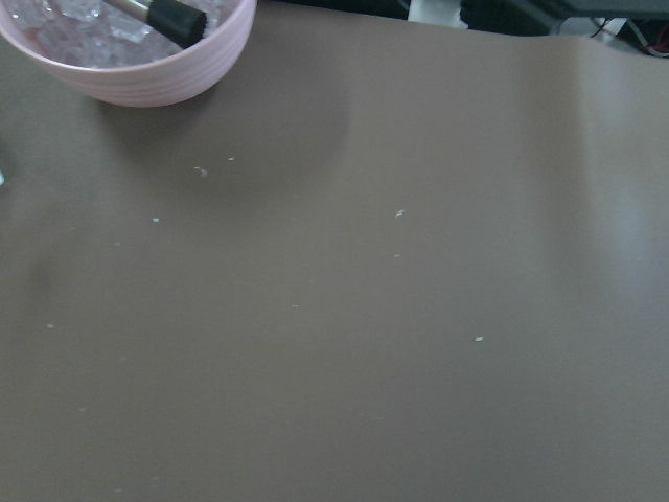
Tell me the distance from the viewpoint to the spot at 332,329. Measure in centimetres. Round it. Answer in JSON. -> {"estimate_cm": 33}
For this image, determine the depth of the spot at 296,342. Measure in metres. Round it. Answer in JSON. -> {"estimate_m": 0.33}
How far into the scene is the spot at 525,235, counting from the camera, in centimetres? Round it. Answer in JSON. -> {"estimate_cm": 36}
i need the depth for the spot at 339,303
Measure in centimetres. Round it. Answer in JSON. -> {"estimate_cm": 33}
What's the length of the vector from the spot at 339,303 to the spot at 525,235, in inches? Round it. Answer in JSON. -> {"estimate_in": 6}
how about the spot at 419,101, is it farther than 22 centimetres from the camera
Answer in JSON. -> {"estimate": true}
